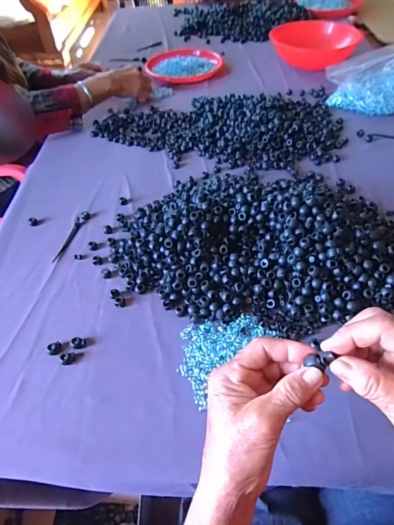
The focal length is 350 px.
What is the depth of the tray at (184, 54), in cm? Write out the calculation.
Endpoints: (145, 70), (224, 62)
True span ≈ 23.7 cm
Span in the image = √((224 - 145)² + (70 - 62)²) = 79 px
Distance = focal length × true span / span in the image = 350 × 23.7 / 79 = 105.0 cm
